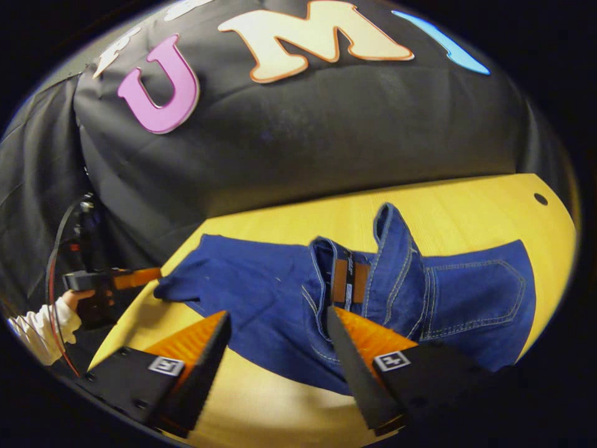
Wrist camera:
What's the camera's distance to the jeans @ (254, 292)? 0.28 m
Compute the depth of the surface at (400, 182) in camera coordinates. 0.42 m
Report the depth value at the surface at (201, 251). 0.43 m
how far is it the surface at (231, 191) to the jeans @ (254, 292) 0.35 m
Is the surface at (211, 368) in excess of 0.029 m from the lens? yes
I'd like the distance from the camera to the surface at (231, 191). 0.52 m
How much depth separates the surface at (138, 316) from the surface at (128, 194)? 0.25 m
